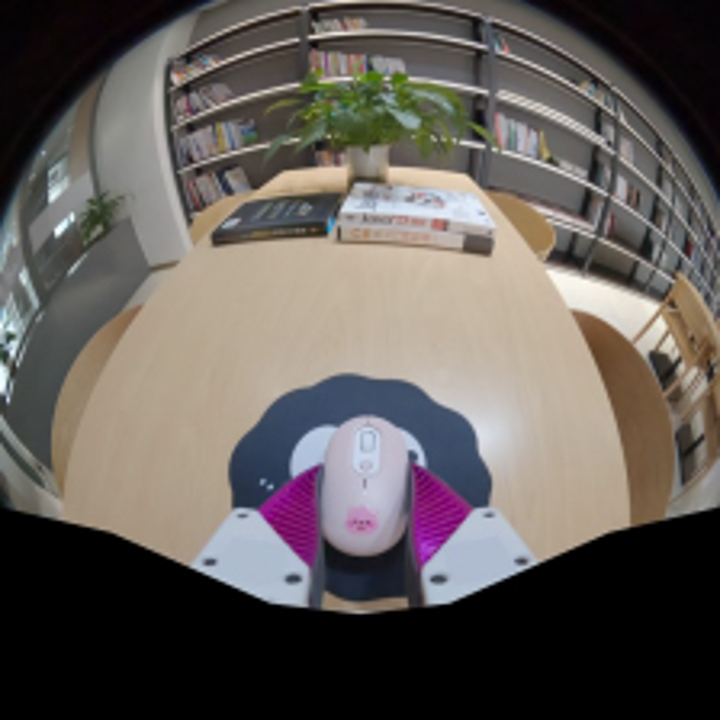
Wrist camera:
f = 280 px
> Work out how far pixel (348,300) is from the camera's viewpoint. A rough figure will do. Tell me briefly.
Looking through the camera, pixel (348,300) is about 35 centimetres away.
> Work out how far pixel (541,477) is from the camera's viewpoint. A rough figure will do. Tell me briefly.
Looking through the camera, pixel (541,477) is about 20 centimetres away.
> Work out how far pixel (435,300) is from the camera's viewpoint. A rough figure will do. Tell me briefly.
Looking through the camera, pixel (435,300) is about 35 centimetres away.
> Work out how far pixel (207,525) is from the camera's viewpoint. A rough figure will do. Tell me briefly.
Looking through the camera, pixel (207,525) is about 18 centimetres away.
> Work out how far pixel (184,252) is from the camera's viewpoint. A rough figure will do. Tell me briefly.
Looking through the camera, pixel (184,252) is about 194 centimetres away.
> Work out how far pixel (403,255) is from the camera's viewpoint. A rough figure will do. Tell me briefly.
Looking through the camera, pixel (403,255) is about 42 centimetres away.
